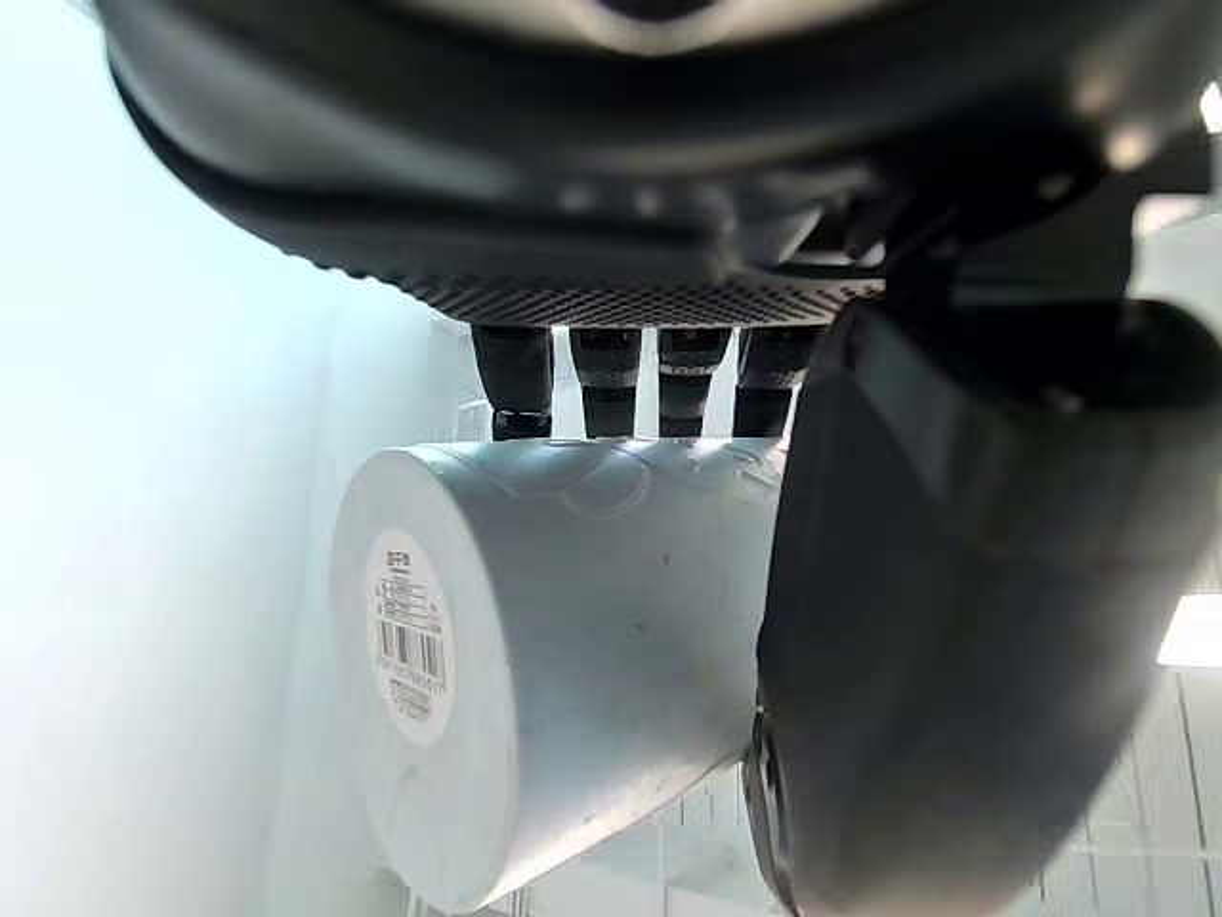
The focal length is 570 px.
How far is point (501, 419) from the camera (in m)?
0.144
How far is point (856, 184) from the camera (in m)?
0.050
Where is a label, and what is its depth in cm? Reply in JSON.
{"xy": [409, 616], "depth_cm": 8.3}
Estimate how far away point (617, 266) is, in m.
0.060
